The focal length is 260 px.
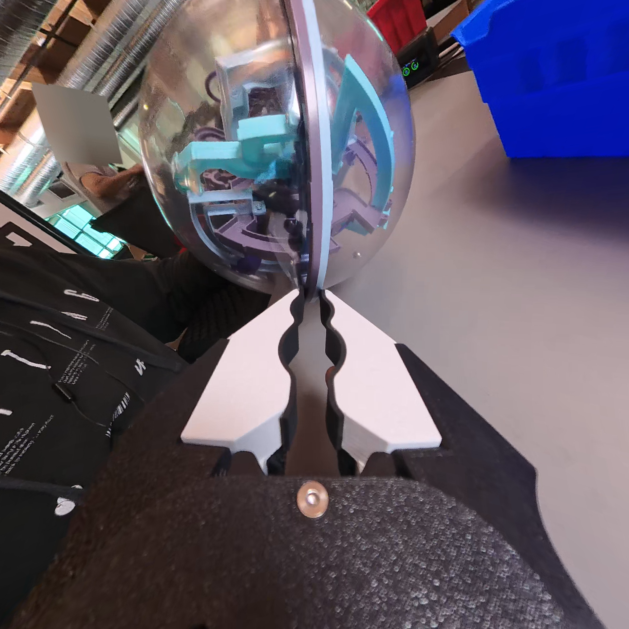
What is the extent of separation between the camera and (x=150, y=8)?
3.950 metres

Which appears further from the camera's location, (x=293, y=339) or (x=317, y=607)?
(x=293, y=339)

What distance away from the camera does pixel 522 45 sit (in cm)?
15.2

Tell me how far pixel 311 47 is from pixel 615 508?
18.6 centimetres

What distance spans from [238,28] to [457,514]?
16.8cm

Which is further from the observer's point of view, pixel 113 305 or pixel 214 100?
pixel 113 305

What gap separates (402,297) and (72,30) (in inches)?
255.99

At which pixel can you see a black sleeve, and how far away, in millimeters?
(147,285), 425 millimeters

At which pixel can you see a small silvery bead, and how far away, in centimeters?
[356, 254], 15.4 centimeters

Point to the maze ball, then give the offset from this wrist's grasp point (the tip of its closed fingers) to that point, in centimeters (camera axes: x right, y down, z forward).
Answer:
(238, 102), offset (-3.1, -7.3, -4.4)

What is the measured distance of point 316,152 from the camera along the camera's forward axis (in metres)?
0.100

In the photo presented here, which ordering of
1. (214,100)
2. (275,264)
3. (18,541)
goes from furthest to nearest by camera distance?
(18,541)
(275,264)
(214,100)

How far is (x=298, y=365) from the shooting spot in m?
0.229

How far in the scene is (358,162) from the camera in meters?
0.124

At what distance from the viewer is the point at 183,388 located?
0.076m

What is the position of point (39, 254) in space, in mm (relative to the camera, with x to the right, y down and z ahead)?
(-359, -78, 344)

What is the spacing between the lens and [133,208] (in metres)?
1.187

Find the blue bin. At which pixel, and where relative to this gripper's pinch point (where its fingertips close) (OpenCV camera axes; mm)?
(558, 85), offset (143, -120, 2)

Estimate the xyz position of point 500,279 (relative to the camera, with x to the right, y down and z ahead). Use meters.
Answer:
(0.114, -0.021, 0.162)

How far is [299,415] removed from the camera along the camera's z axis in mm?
195

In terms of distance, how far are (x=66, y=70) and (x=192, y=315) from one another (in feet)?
20.324

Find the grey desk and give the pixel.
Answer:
[493, 306]
